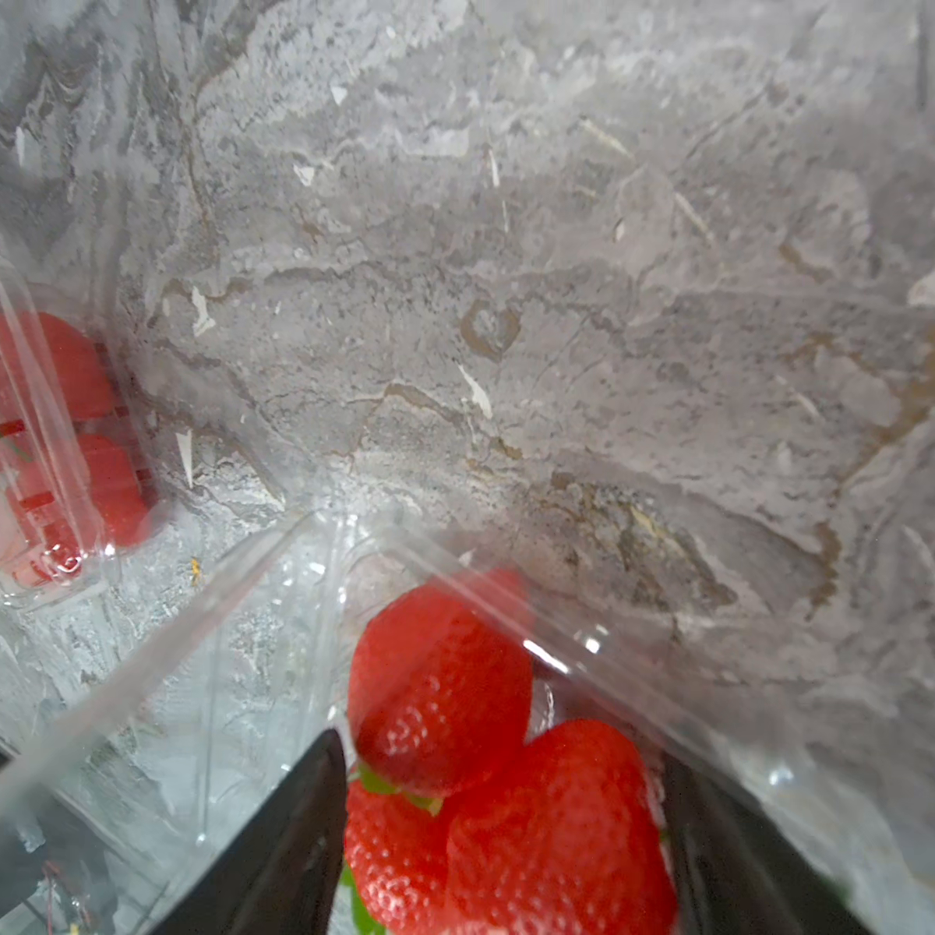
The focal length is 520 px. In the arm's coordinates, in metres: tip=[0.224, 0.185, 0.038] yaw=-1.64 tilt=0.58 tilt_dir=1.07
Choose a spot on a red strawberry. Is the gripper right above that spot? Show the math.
Red strawberry: at (552, 839)
Where the gripper would land: (519, 750)
Offset right in the image ≈ 0.011 m
Offset up in the image ≈ -0.004 m
Image right, in the arm's axes = (cos(yaw), sin(yaw)) = (cos(-1.64), sin(-1.64)) = (-0.069, -0.998)
Image up, in the arm's axes = (-sin(yaw), cos(yaw)) = (0.998, -0.069)
Move = offset right × image right + offset up × image up = 0.011 × (-0.069, -0.998) + (-0.004) × (0.998, -0.069) = (-0.005, -0.011) m
New position = tip + move = (0.224, 0.185) + (-0.005, -0.011) = (0.219, 0.174) m
Length of the move = √((-0.005)² + (-0.011)²) = 0.012 m
Lined up (within 0.02 m)? 0.012 < 0.02, so yes
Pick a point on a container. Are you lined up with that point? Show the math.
Container: at (184, 738)
Where the gripper would land: (519, 750)
Offset right in the image ≈ -0.187 m
Offset up in the image ≈ -0.096 m (measured in the arm's xy plane; from this camera angle, the point appears above the landing spot)
Image right, in the arm's axes = (cos(yaw), sin(yaw)) = (cos(-1.64), sin(-1.64)) = (-0.069, -0.998)
Image up, in the arm's axes = (-sin(yaw), cos(yaw)) = (0.998, -0.069)
Move = offset right × image right + offset up × image up = -0.187 × (-0.069, -0.998) + (-0.096) × (0.998, -0.069) = (-0.083, 0.193) m
New position = tip + move = (0.224, 0.185) + (-0.083, 0.193) = (0.141, 0.378) m
Length of the move = √((-0.083)² + 0.193²) = 0.210 m
Lined up (within 0.02 m)? 0.210 ≥ 0.02, so no
